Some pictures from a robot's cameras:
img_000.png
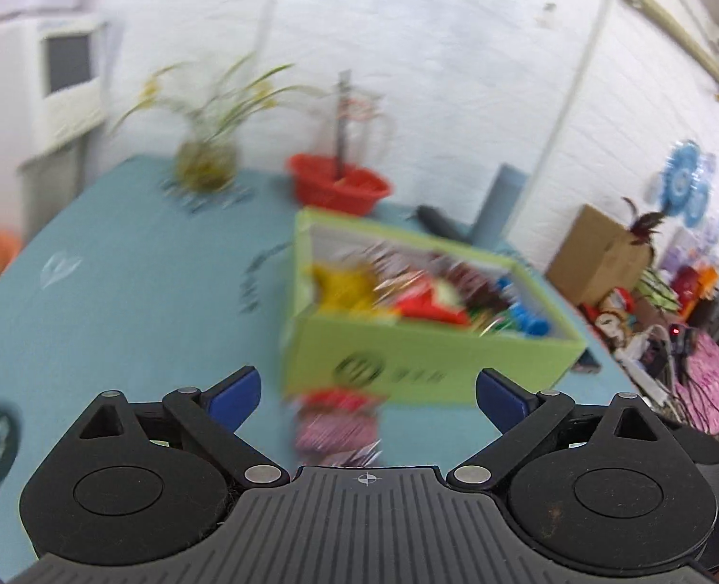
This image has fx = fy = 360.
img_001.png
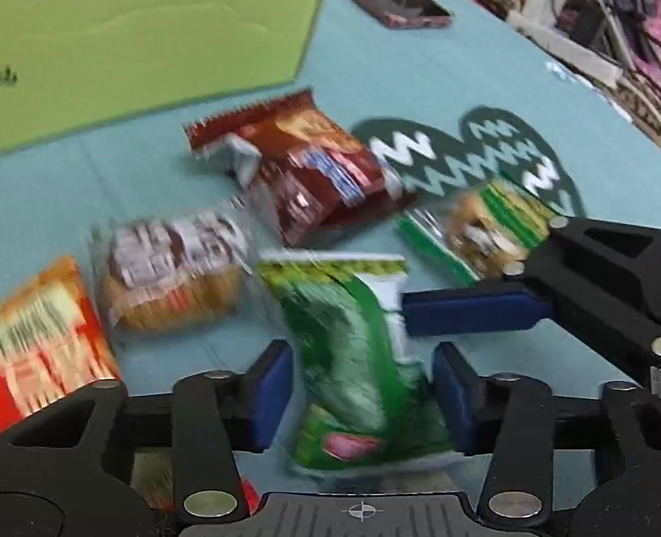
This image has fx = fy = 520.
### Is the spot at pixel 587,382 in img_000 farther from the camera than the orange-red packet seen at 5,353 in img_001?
Yep

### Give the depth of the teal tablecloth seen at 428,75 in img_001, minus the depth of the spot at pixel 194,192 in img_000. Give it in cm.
-17.6 centimetres

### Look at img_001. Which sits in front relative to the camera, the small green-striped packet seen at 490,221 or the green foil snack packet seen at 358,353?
The green foil snack packet

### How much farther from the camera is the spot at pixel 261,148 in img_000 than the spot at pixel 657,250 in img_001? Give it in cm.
48.9 centimetres

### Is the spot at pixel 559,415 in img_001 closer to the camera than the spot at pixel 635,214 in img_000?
Yep

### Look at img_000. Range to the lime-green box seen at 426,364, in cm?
26.6 centimetres

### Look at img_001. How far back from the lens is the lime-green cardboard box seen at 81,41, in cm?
18.1 centimetres

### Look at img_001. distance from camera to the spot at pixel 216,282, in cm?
16.0 centimetres

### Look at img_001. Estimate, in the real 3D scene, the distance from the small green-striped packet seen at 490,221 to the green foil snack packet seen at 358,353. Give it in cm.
10.5 centimetres

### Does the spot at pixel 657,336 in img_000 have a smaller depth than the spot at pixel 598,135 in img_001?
Nope

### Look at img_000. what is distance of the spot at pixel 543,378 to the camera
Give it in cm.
31.2 centimetres

